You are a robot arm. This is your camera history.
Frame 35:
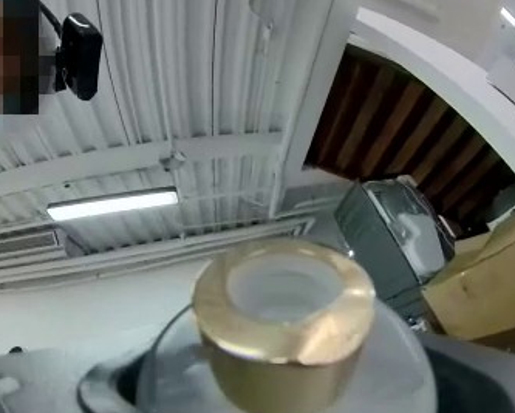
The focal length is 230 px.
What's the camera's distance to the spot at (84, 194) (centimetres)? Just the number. 216
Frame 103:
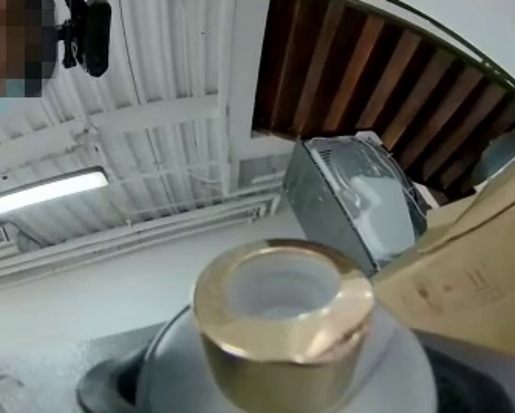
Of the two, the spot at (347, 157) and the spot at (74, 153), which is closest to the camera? spot at (347, 157)
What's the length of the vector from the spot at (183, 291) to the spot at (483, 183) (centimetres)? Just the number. 285
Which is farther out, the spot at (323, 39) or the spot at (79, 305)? spot at (79, 305)
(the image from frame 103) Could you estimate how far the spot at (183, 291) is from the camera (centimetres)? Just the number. 258
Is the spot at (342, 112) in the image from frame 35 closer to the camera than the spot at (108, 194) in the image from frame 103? Yes
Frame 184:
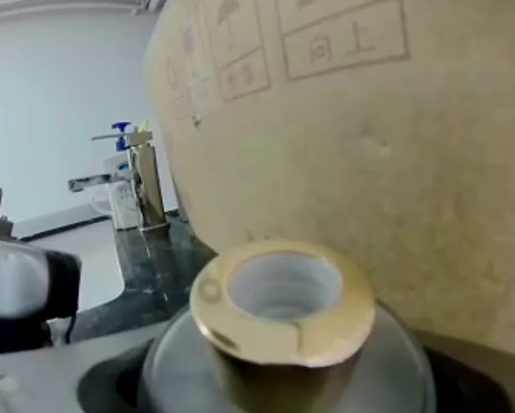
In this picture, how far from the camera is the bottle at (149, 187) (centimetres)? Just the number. 41
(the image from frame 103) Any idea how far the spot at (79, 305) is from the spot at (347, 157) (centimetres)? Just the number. 318
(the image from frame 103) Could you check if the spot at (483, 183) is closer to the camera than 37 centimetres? No
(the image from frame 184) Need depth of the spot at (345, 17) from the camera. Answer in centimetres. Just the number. 6
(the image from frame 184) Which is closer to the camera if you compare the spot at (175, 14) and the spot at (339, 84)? spot at (339, 84)
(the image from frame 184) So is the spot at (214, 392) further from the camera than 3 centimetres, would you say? Yes
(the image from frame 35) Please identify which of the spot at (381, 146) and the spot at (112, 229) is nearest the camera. spot at (381, 146)
